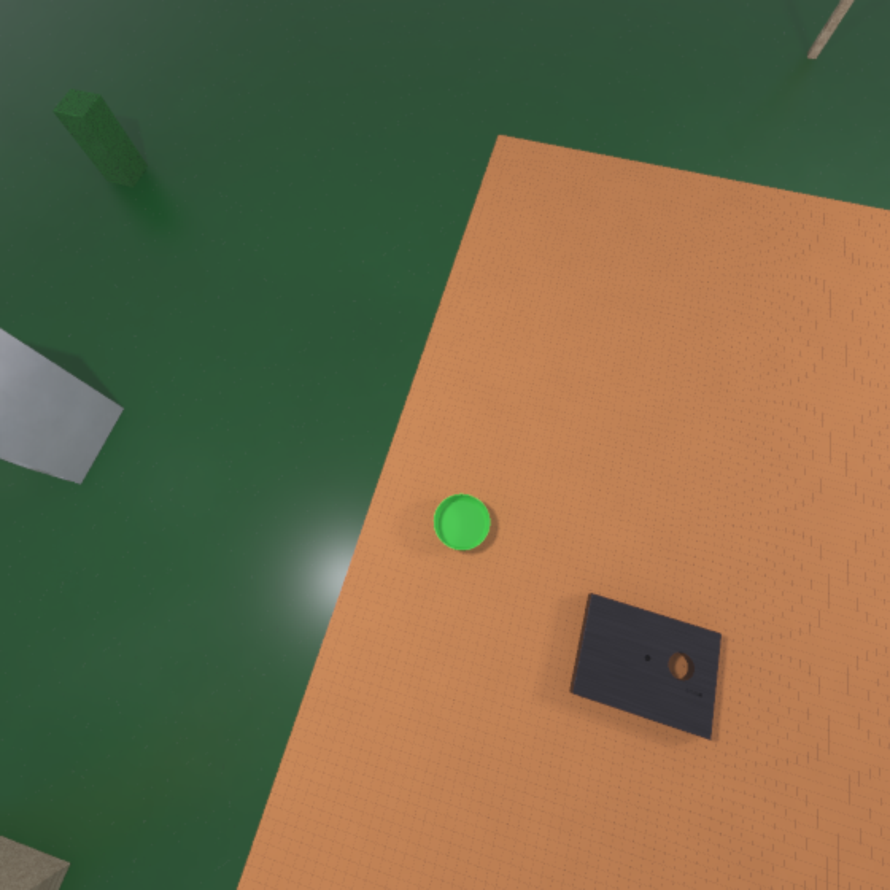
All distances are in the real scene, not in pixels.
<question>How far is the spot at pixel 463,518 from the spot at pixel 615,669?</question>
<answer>26.5 cm</answer>
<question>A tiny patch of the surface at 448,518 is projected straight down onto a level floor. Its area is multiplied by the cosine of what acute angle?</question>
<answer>2 deg</answer>
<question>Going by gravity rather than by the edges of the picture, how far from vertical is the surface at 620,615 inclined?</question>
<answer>90 deg</answer>
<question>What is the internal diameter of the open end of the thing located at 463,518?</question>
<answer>7.5 cm</answer>
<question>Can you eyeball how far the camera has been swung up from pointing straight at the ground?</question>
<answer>20 deg</answer>
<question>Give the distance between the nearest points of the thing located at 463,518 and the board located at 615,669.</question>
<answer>15.3 cm</answer>
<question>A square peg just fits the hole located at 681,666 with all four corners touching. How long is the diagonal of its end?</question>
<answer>3.2 cm</answer>
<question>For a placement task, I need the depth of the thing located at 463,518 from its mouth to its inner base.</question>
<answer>1.5 cm</answer>
